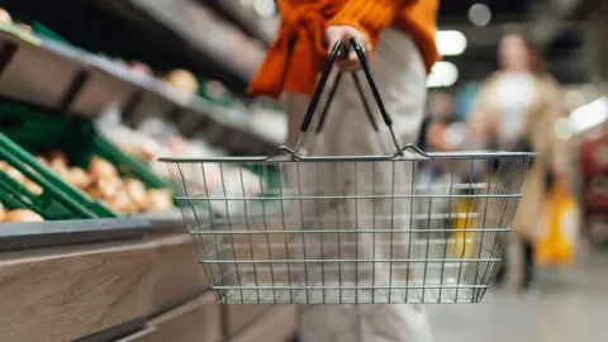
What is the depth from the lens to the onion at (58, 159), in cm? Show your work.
Edges: (48, 159), (67, 159)
True size across the view ≈ 5.6 cm
Size in pixels = 67 - 48 = 19 px
Focal length ≈ 730 px
Depth = focal length * true size / size in pixels = 730 * 5.6 / 19 = 215.2 cm
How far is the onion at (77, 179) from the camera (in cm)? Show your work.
Edges: (67, 168), (90, 181)
True size across the view ≈ 7.6 cm
Size in pixels = sqrt((90 - 67)^2 + (181 - 168)^2) = 26 px
Depth = focal length * true size / size in pixels = 730 * 7.6 / 26 = 213.4 cm
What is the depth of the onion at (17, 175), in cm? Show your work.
Edges: (6, 168), (26, 182)
True size across the view ≈ 5.8 cm
Size in pixels = sqrt((26 - 6)^2 + (182 - 168)^2) = 24 px
Depth = focal length * true size / size in pixels = 730 * 5.8 / 24 = 176.4 cm
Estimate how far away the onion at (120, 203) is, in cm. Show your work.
Edges: (117, 192), (132, 213)
True size across the view ≈ 7.6 cm
Size in pixels = sqrt((132 - 117)^2 + (213 - 192)^2) = 26 px
Depth = focal length * true size / size in pixels = 730 * 7.6 / 26 = 213.4 cm
